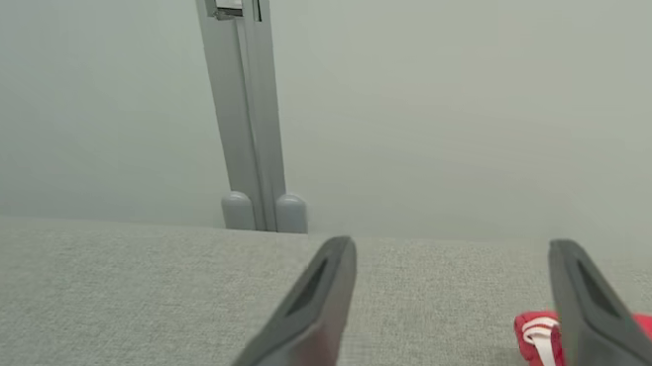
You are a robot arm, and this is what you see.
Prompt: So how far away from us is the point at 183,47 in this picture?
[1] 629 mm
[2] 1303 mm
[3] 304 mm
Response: [1]

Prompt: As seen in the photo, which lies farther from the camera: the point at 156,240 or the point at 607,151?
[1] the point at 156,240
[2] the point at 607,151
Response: [2]

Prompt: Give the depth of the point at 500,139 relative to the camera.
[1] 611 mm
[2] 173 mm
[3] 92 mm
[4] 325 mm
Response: [1]

